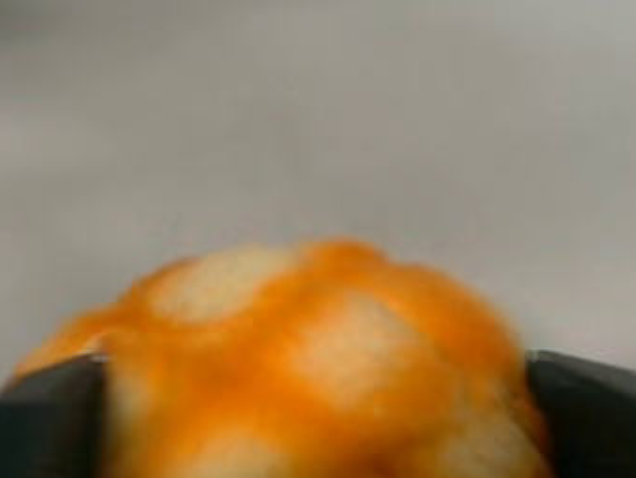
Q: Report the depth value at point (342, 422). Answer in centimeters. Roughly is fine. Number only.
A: 8
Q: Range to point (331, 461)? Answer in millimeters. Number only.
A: 73
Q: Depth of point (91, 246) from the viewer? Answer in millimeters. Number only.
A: 134
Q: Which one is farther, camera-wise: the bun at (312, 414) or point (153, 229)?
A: point (153, 229)
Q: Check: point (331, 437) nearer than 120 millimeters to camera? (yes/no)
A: yes
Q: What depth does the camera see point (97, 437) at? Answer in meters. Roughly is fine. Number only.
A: 0.08
